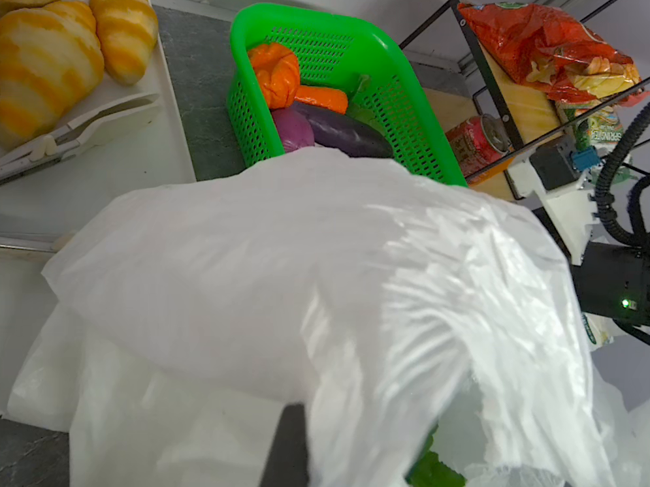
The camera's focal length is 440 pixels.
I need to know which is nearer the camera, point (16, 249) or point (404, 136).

Point (16, 249).

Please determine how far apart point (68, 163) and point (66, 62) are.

7.8 centimetres.

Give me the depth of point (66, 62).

33.6 centimetres.

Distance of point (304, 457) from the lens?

7.8 centimetres.

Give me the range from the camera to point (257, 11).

41.2 centimetres.

